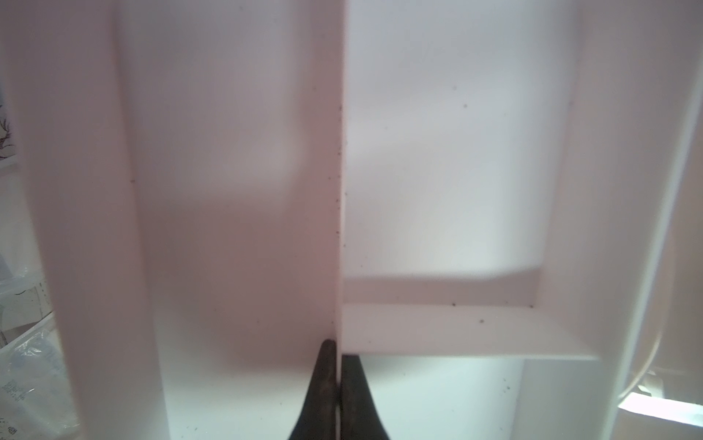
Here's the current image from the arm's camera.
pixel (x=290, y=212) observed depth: 9 centimetres.
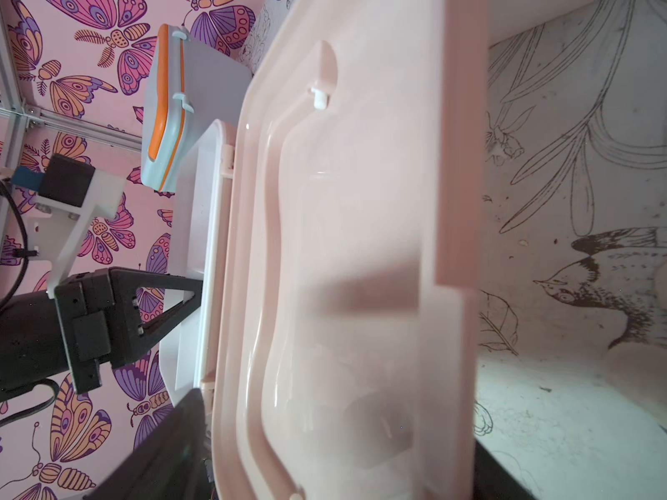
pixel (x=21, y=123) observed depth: 61 centimetres.
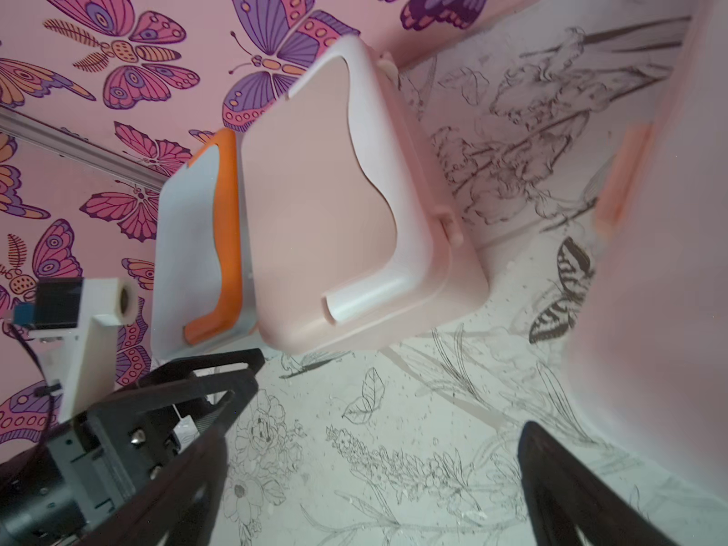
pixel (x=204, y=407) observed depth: 26 centimetres.
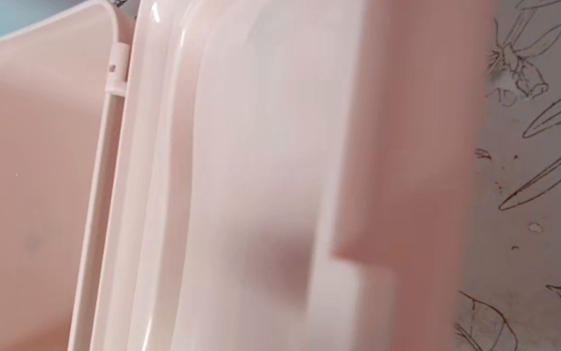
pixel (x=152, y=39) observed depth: 17 centimetres.
